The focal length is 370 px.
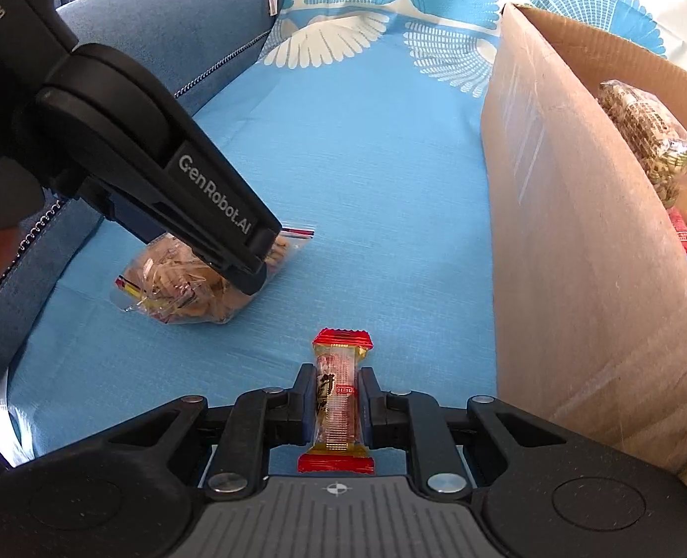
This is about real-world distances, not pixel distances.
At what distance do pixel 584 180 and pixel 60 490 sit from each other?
0.512 feet

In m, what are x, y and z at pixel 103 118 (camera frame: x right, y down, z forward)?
(-0.051, -0.035, 0.062)

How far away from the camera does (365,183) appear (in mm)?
266

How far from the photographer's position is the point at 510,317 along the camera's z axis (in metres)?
0.171

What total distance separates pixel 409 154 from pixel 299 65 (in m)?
0.210

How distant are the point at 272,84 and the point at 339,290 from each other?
287 mm

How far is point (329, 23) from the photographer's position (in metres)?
0.402

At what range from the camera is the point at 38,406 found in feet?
0.507

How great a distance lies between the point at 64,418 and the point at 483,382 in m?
0.229

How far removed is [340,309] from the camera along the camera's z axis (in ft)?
0.659

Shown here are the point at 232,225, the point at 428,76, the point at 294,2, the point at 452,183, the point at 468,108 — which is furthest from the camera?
the point at 294,2

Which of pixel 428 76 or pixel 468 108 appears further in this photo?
pixel 428 76

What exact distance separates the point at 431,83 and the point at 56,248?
40.1 cm

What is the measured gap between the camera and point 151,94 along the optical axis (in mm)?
69

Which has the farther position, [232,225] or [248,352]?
[248,352]

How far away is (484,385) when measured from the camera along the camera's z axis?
0.570 ft

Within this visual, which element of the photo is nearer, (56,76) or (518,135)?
(56,76)

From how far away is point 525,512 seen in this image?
0.146ft

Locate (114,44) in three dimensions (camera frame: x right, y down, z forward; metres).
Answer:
(-0.189, -0.197, 0.218)

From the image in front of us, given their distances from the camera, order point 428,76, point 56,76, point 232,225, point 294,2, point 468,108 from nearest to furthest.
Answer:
1. point 56,76
2. point 232,225
3. point 468,108
4. point 428,76
5. point 294,2

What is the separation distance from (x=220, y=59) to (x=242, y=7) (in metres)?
0.089

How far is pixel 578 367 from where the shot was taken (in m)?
0.094

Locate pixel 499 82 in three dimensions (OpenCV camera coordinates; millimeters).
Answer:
(123, -156, 246)
